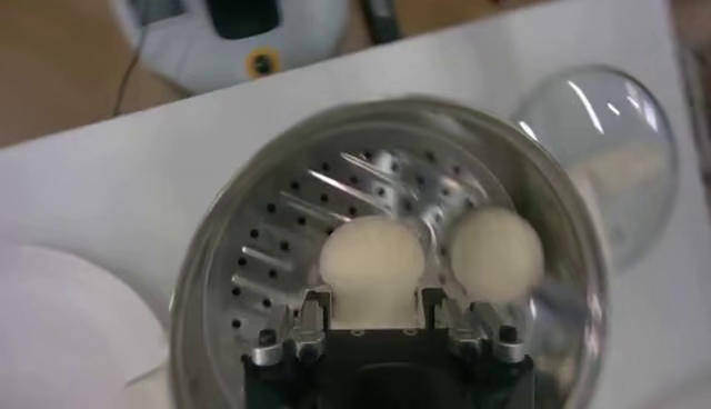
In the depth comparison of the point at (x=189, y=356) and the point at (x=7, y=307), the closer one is the point at (x=189, y=356).
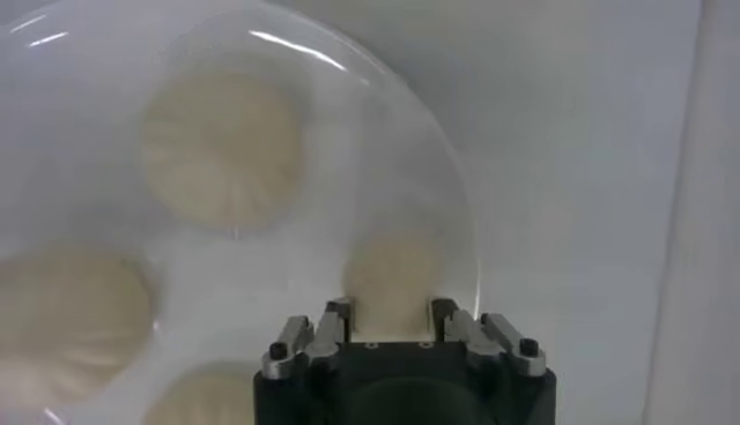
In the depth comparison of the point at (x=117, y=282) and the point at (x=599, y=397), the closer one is the point at (x=117, y=282).
